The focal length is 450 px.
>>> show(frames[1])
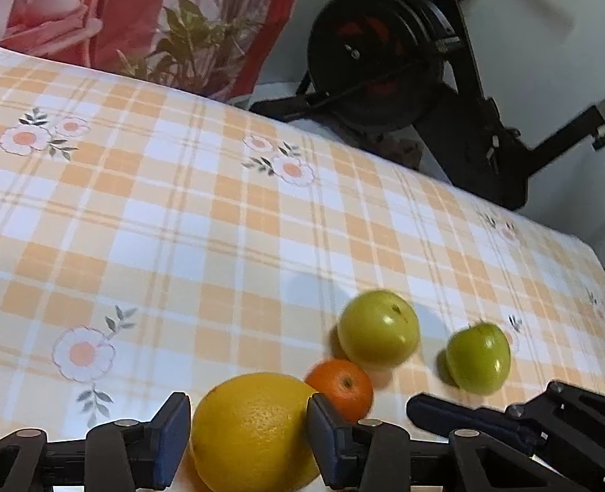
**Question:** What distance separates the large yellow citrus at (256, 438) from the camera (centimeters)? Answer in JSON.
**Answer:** {"estimate_cm": 14.1}

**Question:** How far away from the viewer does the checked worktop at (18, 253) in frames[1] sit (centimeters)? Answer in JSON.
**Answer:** {"estimate_cm": 21.0}

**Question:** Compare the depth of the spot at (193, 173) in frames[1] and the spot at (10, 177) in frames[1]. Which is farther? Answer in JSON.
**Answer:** {"estimate": "spot at (193, 173) in frames[1]"}

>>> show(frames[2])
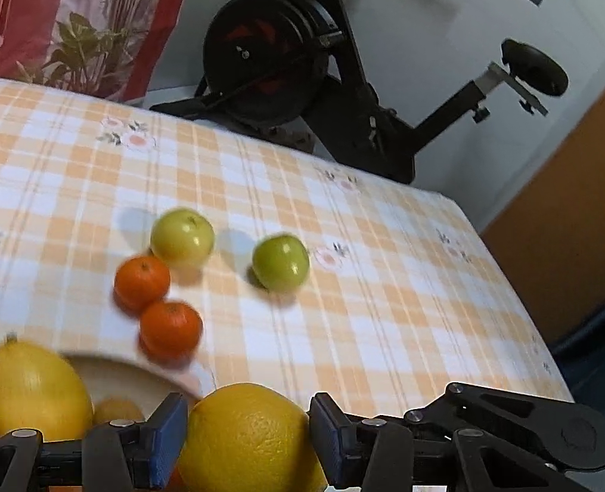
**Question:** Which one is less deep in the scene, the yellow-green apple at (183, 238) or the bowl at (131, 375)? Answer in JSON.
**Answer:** {"estimate": "bowl"}

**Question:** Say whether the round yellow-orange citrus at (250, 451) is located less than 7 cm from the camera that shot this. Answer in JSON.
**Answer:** {"estimate": false}

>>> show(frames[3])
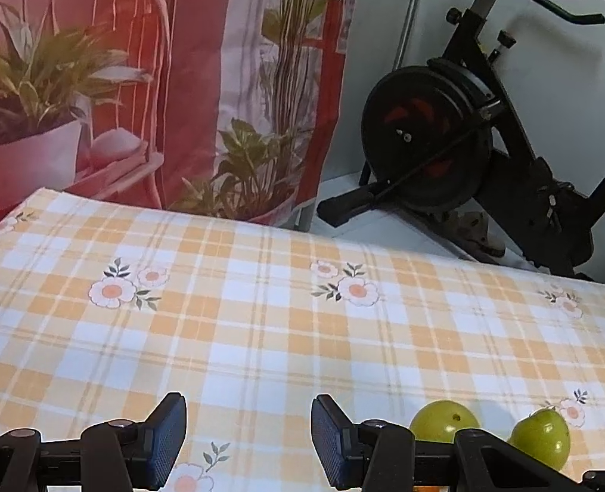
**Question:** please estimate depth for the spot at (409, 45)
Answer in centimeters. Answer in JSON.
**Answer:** {"estimate_cm": 152.7}

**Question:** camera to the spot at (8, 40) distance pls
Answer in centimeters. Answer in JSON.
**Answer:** {"estimate_cm": 35.5}

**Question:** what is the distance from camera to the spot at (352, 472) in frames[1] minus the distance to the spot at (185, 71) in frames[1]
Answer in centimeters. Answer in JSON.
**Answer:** {"estimate_cm": -66.2}

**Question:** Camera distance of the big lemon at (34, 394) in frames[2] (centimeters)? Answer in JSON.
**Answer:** {"estimate_cm": 15.9}

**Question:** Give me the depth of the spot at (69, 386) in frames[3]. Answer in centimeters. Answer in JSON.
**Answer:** {"estimate_cm": 25.7}

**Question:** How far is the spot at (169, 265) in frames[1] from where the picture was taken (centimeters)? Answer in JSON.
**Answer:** {"estimate_cm": 25.1}

